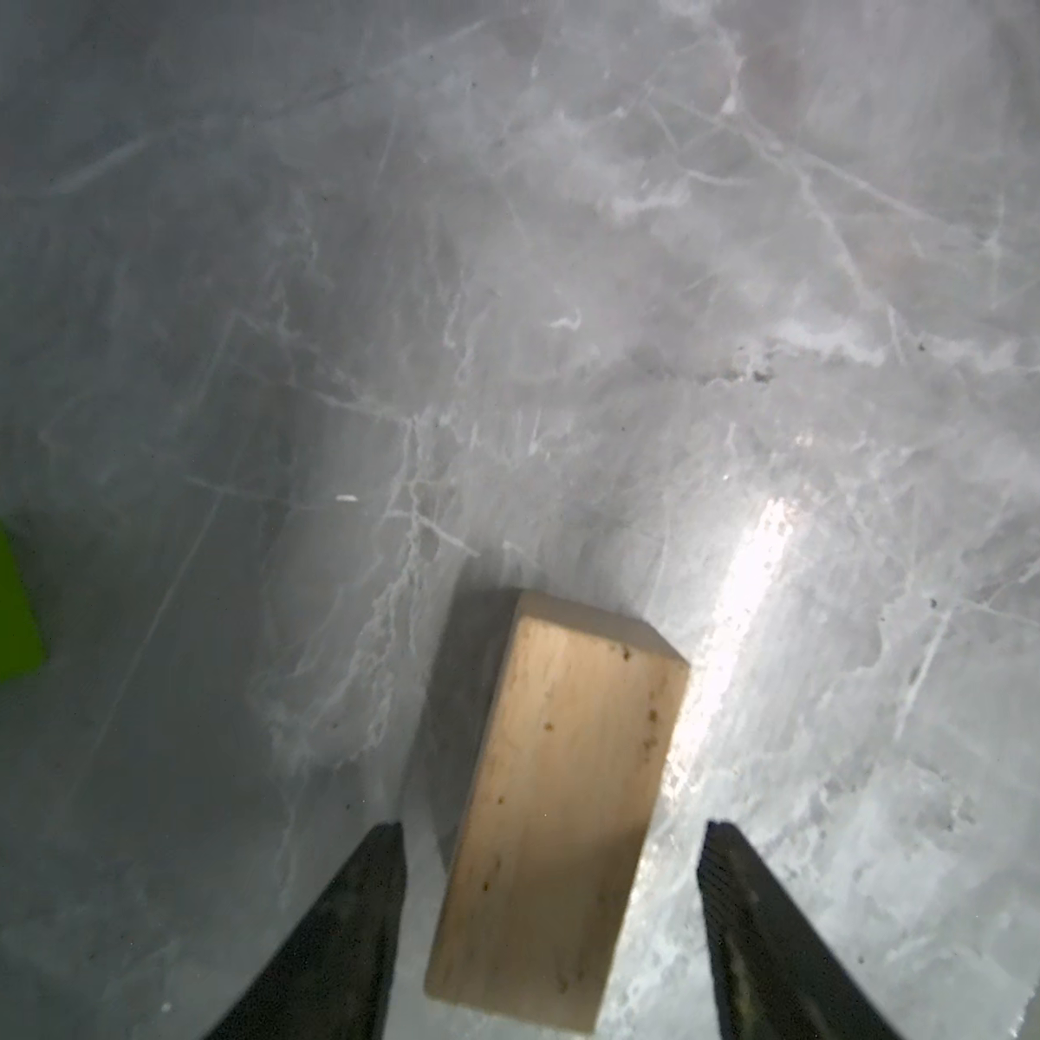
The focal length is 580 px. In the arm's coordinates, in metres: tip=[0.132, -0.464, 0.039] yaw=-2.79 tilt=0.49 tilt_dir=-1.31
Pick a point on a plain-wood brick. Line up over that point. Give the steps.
Plain-wood brick: at (562, 811)
Where the gripper would land: (575, 849)
Gap right in the image ≈ -0.003 m
Gap up in the image ≈ 0.010 m
Image right, in the arm's axes = (cos(yaw), sin(yaw)) = (cos(-2.79), sin(-2.79)) = (-0.939, -0.344)
Image up, in the arm's axes = (-sin(yaw), cos(yaw)) = (0.344, -0.939)
Move = gap right · image right + gap up · image up = -0.003 · (-0.939, -0.344) + 0.010 · (0.344, -0.939) = (0.006, -0.008) m
Goal = tip + move = (0.132, -0.464) + (0.006, -0.008) = (0.138, -0.472) m
Distance to move = √(0.006² + (-0.008)²) = 0.010 m
Lined up to begin with (within 0.02 m)? 0.010 < 0.02, so yes
